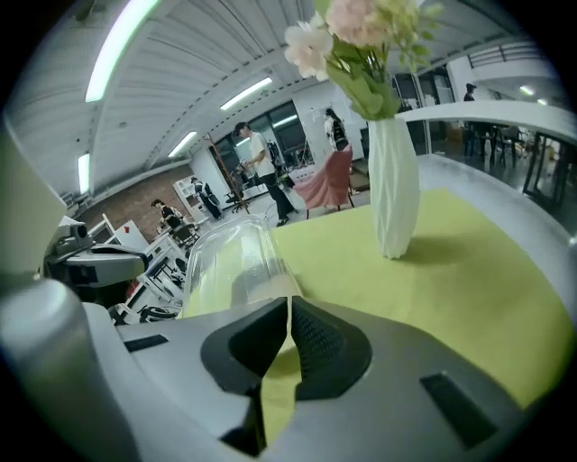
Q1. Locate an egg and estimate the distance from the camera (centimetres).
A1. The camera can't see the egg from here.

Q2. how far away is the point at 311,235 from the camera in this shot
A rough figure will do. Tell me briefly.
A2. About 37 cm from the camera.

Q3. How far is the vase from me, looking through this camera? A rough figure will do. Tell me briefly.
A3. Around 14 cm.

